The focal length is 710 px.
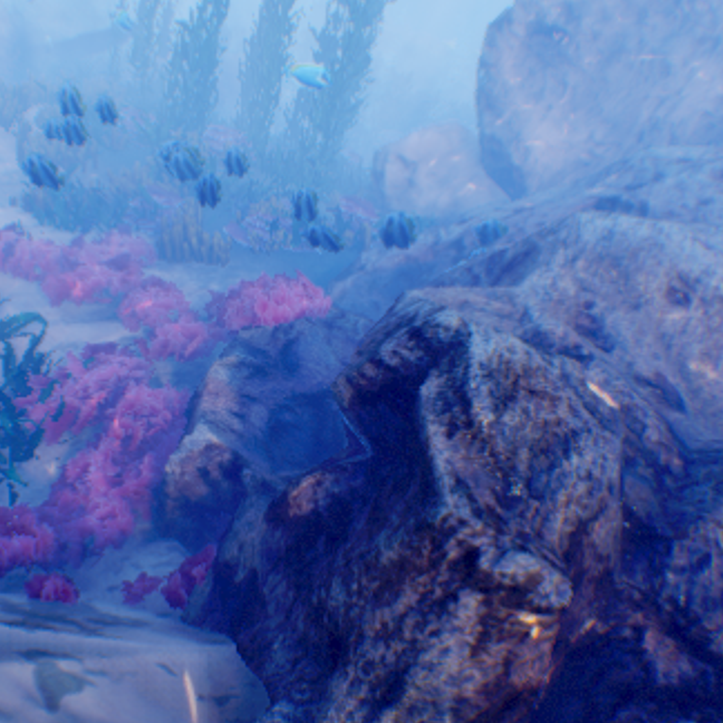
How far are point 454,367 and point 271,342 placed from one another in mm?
4502

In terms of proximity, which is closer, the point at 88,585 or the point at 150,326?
the point at 88,585

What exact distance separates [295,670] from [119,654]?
1.14 m

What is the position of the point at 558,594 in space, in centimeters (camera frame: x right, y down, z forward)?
(99, 121, 379)

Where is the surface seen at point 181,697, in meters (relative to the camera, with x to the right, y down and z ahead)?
(-0.95, 1.76, 3.57)

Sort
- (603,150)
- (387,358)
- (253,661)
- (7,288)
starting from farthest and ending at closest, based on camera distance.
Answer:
(603,150)
(7,288)
(387,358)
(253,661)

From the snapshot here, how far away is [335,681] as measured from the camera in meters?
3.82

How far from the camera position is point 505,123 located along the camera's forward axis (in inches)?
664

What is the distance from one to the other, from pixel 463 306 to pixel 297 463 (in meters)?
2.51

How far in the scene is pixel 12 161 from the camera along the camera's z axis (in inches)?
655

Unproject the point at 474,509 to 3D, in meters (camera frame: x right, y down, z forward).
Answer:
(0.58, 0.80, 3.89)

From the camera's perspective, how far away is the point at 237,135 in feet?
60.3

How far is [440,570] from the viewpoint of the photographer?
3767 mm

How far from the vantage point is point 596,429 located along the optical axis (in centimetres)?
482

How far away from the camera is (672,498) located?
5078 mm

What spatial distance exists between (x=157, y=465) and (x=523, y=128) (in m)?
12.3

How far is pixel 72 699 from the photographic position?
9.23 feet

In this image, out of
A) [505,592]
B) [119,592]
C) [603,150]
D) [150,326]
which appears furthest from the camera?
[603,150]

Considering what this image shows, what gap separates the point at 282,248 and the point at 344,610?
1101cm

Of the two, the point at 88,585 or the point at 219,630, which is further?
the point at 88,585

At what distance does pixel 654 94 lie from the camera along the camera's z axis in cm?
1592

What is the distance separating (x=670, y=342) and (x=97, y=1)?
155 ft

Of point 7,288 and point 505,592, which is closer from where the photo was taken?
point 505,592
